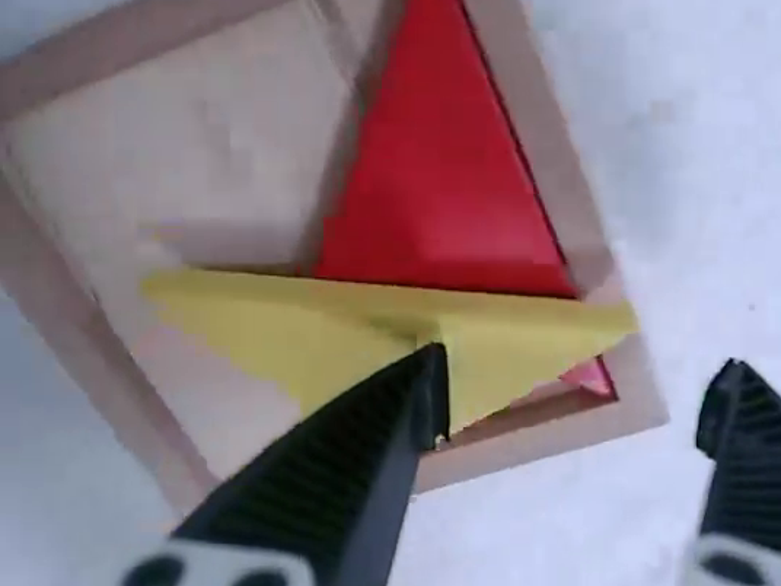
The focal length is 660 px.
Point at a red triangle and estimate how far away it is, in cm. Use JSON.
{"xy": [439, 209], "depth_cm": 13.7}
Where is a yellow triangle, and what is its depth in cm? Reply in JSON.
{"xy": [309, 336], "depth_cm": 14.8}
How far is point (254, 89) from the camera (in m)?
0.128
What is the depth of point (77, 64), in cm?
12.2
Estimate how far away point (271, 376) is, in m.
0.157
